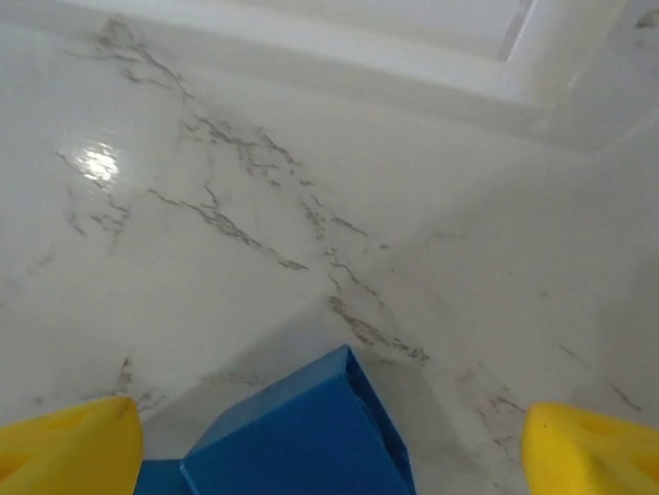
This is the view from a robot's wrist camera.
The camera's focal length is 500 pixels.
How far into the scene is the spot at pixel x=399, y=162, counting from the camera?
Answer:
About 12.9 cm from the camera.
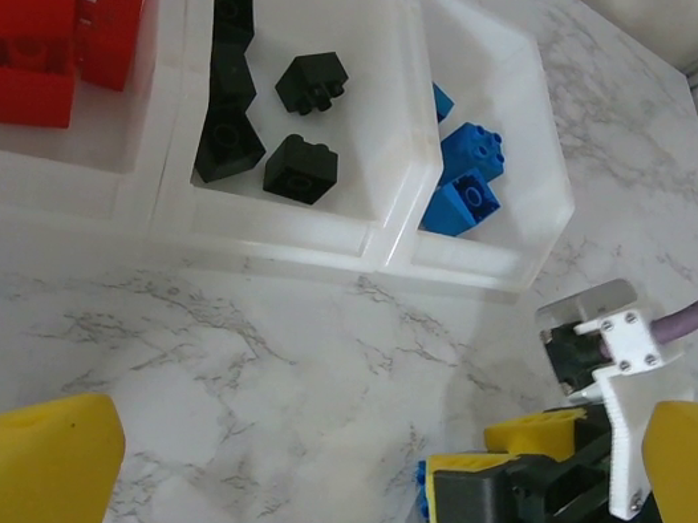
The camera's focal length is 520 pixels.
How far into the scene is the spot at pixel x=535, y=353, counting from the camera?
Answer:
About 37.5 cm from the camera.
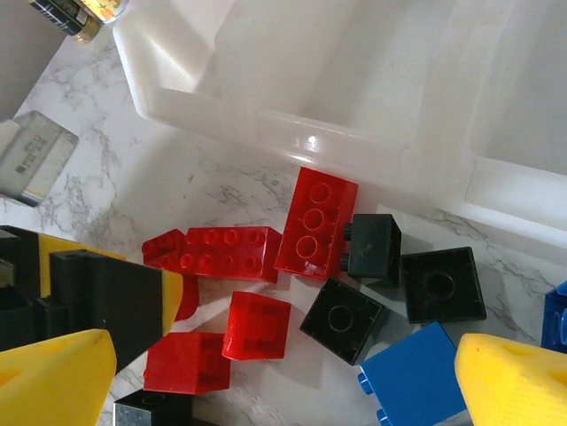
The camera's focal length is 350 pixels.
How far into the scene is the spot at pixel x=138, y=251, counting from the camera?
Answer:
About 28.1 cm from the camera.
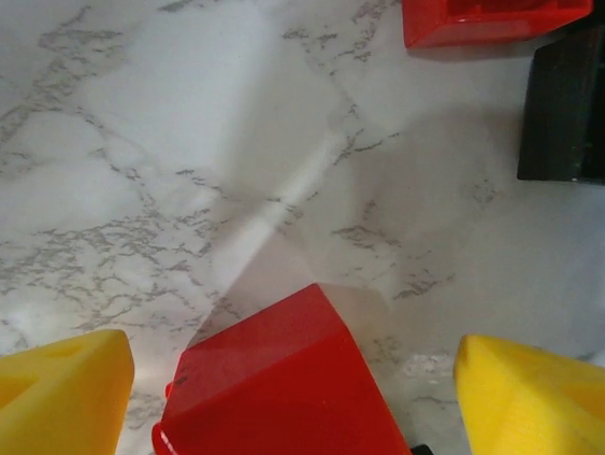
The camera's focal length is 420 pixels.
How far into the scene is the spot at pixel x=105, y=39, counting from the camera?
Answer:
About 9.2 cm from the camera.
